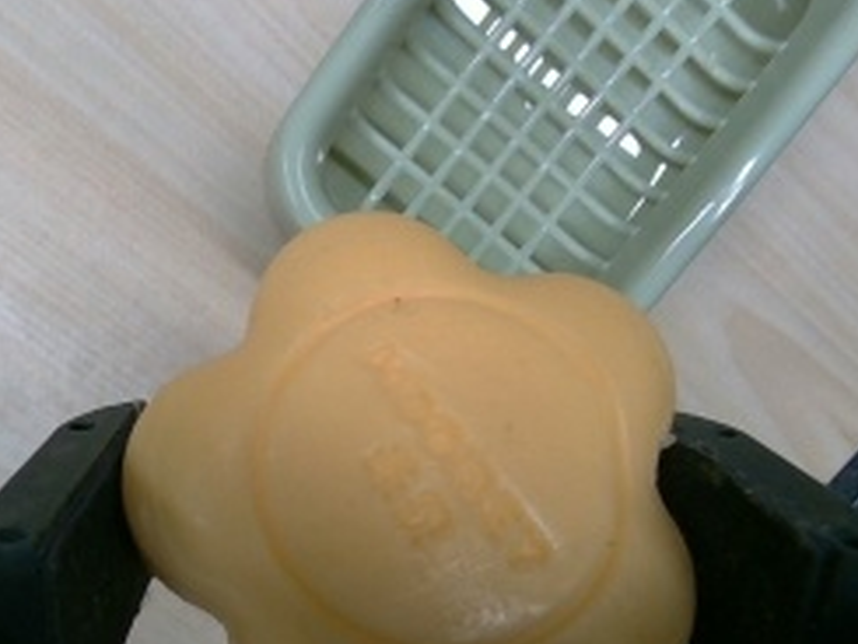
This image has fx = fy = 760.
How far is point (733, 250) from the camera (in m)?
0.197
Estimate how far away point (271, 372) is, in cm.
7.6
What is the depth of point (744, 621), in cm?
7.6
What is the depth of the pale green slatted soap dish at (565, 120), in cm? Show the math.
True size: about 11.3 cm
Opposite edges: (271, 148), (779, 148)
Apparent size = 779 - 271 = 508 px
Distance from the camera = focal length * true size / apparent size = 760 * 11.3 / 508 = 16.9 cm
